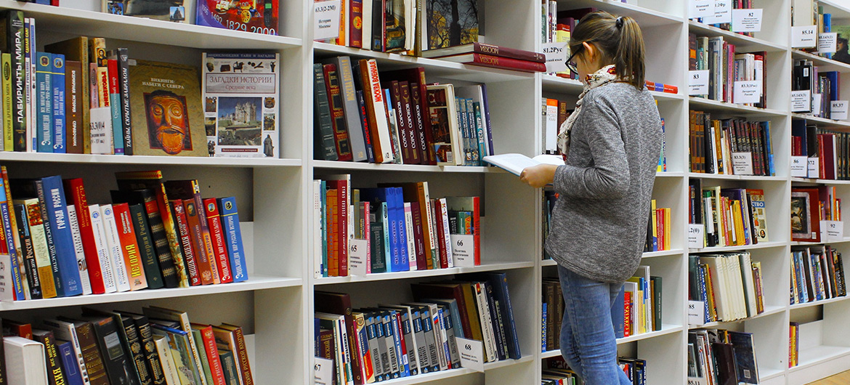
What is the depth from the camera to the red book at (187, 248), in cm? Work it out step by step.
Edge pixels: (175, 200), (196, 285)
Real size across the view ≈ 21.6 cm
Size in the image = √((196 - 175)² + (285 - 200)²) = 88 px
Focal length ≈ 710 px
Distance from the camera = focal length × real size / size in the image = 710 × 21.6 / 88 = 174.3 cm
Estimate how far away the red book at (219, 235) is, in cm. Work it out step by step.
Edge pixels: (209, 198), (227, 283)
Real size across the view ≈ 22.1 cm
Size in the image = √((227 - 209)² + (283 - 198)²) = 87 px
Distance from the camera = focal length × real size / size in the image = 710 × 22.1 / 87 = 180.4 cm
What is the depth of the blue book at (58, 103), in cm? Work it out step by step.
Edge pixels: (58, 54), (59, 153)
Real size across the view ≈ 21.8 cm
Size in the image = √((59 - 58)² + (153 - 54)²) = 99 px
Distance from the camera = focal length × real size / size in the image = 710 × 21.8 / 99 = 156.3 cm
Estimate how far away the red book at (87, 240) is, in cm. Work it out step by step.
Edge pixels: (72, 178), (97, 294)
Real size across the view ≈ 26.5 cm
Size in the image = √((97 - 72)² + (294 - 178)²) = 119 px
Distance from the camera = focal length × real size / size in the image = 710 × 26.5 / 119 = 158.1 cm
